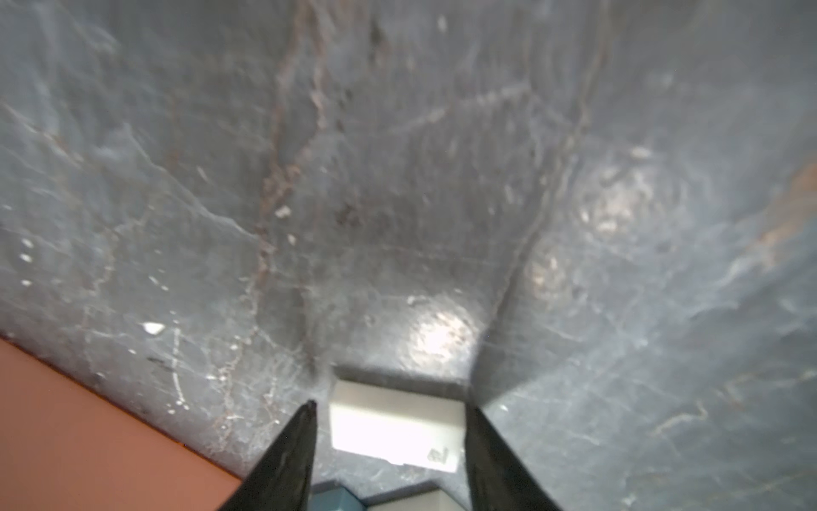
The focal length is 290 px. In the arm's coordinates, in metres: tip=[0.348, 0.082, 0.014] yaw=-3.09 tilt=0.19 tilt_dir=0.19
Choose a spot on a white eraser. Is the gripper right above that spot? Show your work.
White eraser: at (407, 428)
Spot straight below the gripper: (396, 419)
Gap right in the image ~ 0.004 m
Gap up in the image ~ -0.003 m
Image right, in the arm's axes = (cos(yaw), sin(yaw)) = (cos(-3.09), sin(-3.09)) = (-0.999, -0.052)
Image up, in the arm's axes = (-sin(yaw), cos(yaw)) = (0.052, -0.999)
Move = gap right * image right + gap up * image up = 0.004 * (-0.999, -0.052) + (-0.003) * (0.052, -0.999) = (-0.004, 0.003) m
New position = tip + move = (0.348, 0.082) + (-0.004, 0.003) = (0.344, 0.085) m
Length of the move = sqrt((-0.004)**2 + 0.003**2) = 0.005 m
Lined up (within 0.02 m)? 0.005 < 0.02, so yes
